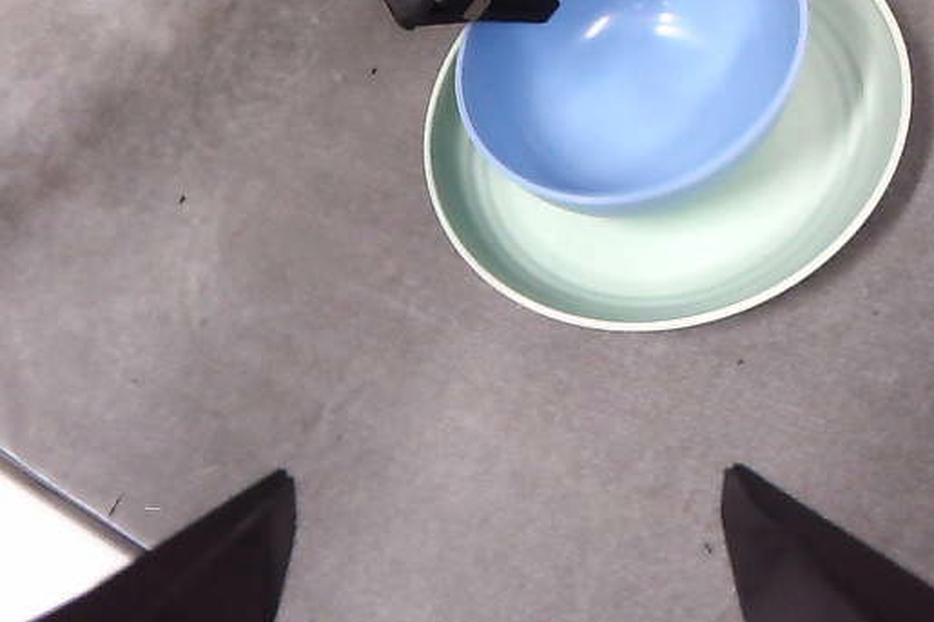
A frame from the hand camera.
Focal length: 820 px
Q: Range to the blue bowl located at column 608, row 106?
(a) 0.24 metres (b) 0.37 metres
A: b
Q: Please say if the green plate located at column 720, row 251 is on the left or right of the tool.
(a) right (b) left
A: a
Q: Give the along-axis distance from the fingertip plane to the green plate located at column 720, row 251.
(a) 0.22 metres (b) 0.82 metres (c) 1.60 metres (d) 0.42 metres
A: a
